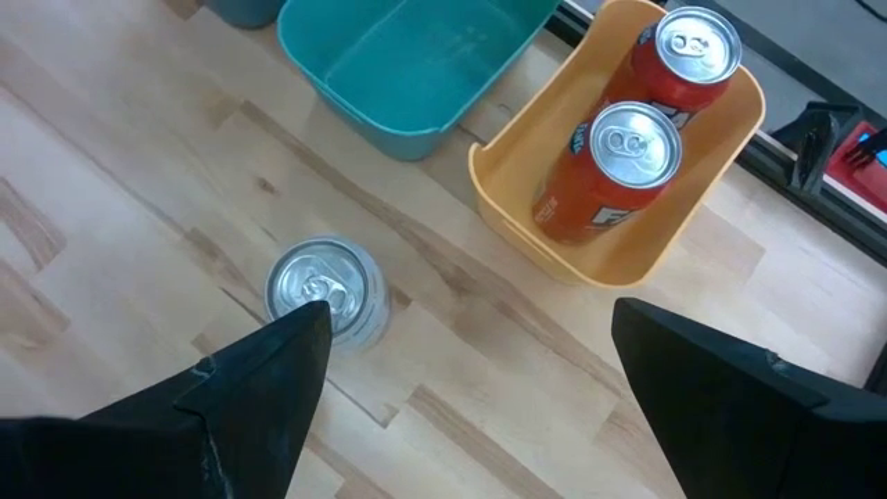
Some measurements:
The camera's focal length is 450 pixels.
Q1. In order to align with the orange bin at column 527, row 180, should the arm translate left or right?
(a) right
(b) left
A1. a

Q2. how far forward must the claw go to be level with the orange bin at column 527, row 180
(a) 1.054 m
(b) 0.281 m
(c) 0.544 m
A2. b

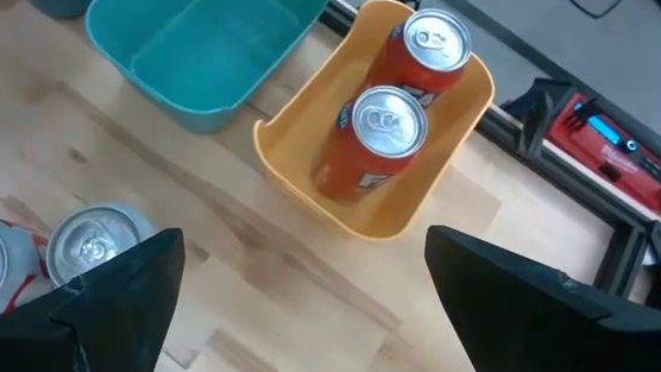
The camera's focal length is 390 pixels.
Q3. In order to align with the lighter teal bin at column 216, row 42, should the arm translate left or right?
(a) left
(b) right
A3. a

Q4. how far forward must the claw go to be level with the lighter teal bin at column 216, row 42
(a) 0.520 m
(b) 0.336 m
A4. b

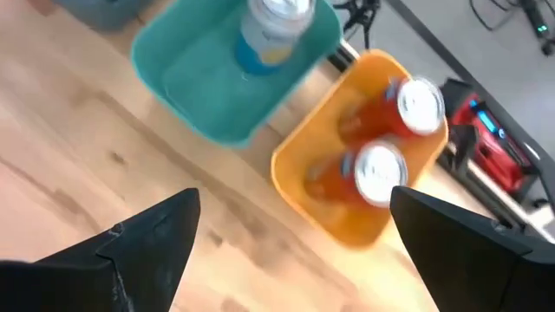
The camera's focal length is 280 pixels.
Q5. In order to align with the silver can at column 270, row 25, should the arm translate left or right?
(a) right
(b) left
A5. b

Q6. how far forward must the claw go to be level with the orange bin at column 298, row 187
(a) 0.125 m
(b) 0.070 m
(c) 0.226 m
(d) 0.408 m
A6. c

